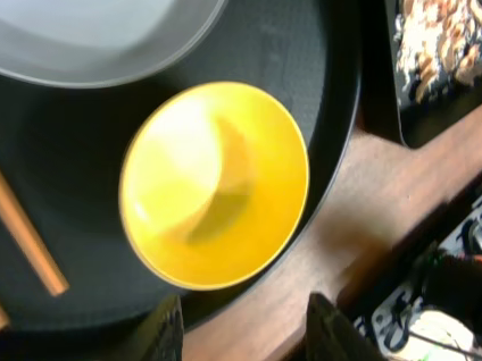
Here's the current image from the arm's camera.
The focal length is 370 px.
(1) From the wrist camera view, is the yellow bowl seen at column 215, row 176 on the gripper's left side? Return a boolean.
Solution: True
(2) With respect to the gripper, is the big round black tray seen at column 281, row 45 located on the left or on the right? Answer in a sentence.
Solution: To reach the big round black tray seen at column 281, row 45, the hand has to go right.
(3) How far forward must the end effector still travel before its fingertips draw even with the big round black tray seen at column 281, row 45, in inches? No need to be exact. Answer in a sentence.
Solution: Measured along the approach axis, the fingertips are short of the big round black tray seen at column 281, row 45 by 8 inches.
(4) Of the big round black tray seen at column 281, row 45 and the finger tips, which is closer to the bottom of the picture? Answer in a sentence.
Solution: The finger tips are closer to the bottom edge than the big round black tray seen at column 281, row 45.
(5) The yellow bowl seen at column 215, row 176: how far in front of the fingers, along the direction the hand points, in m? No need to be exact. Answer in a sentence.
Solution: In the gripper's forward direction, the gap from the tips to the yellow bowl seen at column 215, row 176 measures 0.16 meters.
